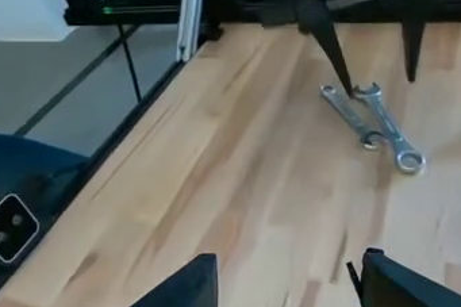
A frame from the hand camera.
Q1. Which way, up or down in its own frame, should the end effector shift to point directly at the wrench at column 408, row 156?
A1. down

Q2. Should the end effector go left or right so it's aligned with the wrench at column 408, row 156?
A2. right

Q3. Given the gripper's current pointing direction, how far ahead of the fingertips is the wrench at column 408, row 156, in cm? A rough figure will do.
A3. 26 cm

